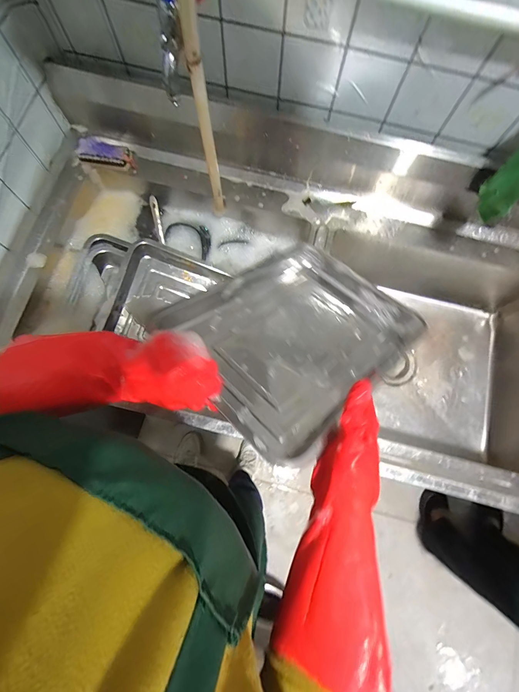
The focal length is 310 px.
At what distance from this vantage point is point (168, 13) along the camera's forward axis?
1.190 feet

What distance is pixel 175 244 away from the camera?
0.756 m

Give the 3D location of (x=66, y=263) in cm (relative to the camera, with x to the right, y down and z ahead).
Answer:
(-40.3, -17.2, 64.5)

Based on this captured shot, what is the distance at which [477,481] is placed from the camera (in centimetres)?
54.5

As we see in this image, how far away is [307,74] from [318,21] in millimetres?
75

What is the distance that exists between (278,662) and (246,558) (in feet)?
0.385

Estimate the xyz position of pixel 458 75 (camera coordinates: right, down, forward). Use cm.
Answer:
(31.0, -42.2, 48.3)

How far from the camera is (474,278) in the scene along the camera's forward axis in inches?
29.11

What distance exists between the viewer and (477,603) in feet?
3.631

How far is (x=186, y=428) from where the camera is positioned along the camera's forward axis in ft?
4.078

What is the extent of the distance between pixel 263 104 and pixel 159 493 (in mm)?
690

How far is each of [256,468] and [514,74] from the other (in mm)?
1188

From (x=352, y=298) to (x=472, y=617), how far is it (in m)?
1.316

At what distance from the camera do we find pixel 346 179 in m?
0.672

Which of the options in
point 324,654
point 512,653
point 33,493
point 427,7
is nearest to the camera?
point 33,493

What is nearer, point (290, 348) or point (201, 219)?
point (290, 348)

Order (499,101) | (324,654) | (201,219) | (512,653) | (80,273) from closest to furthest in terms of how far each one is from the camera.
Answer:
(324,654) → (499,101) → (80,273) → (201,219) → (512,653)

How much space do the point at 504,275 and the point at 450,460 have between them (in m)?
0.459

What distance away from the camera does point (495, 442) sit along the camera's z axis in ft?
2.384

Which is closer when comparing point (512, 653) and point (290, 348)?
point (290, 348)

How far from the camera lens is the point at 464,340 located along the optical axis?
812 mm

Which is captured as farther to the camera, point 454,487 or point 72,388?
point 454,487

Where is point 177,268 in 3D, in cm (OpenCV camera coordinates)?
(-18.9, -17.9, 70.9)
